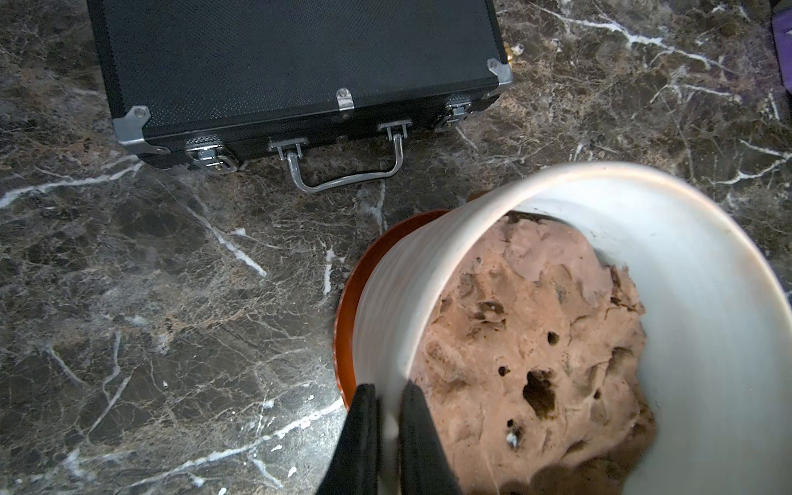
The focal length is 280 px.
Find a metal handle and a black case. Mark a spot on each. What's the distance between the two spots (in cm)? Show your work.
Metal handle: at (359, 177), depth ≈ 25.8 cm
Black case: at (229, 78), depth ≈ 19.4 cm
Difference in the image plane ≈ 9.8 cm
Depth difference = 25.8 - 19.4 = 6.4 cm
Total distance = √(difference in the image plane² + depth difference²) = √(9.8² + 6.4²) = 11.7 cm
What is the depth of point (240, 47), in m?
0.196
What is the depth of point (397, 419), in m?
0.079
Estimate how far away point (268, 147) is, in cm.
23.2
